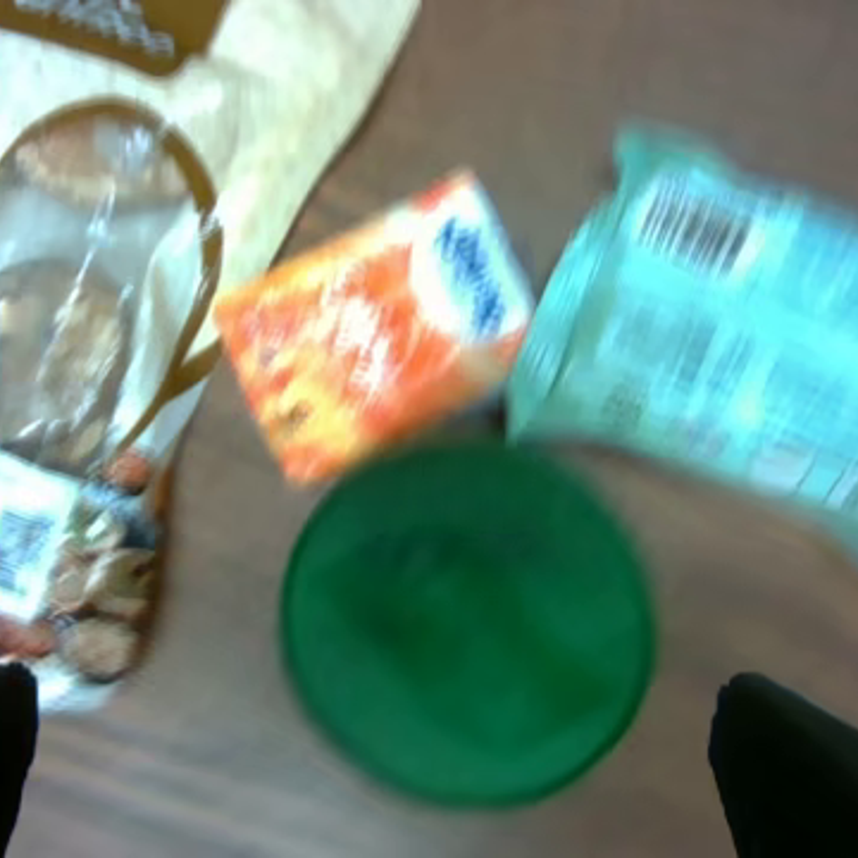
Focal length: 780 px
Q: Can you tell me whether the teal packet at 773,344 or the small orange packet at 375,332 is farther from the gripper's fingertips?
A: teal packet
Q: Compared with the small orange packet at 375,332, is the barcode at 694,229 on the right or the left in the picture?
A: right
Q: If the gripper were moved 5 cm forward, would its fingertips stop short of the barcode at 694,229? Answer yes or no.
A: yes
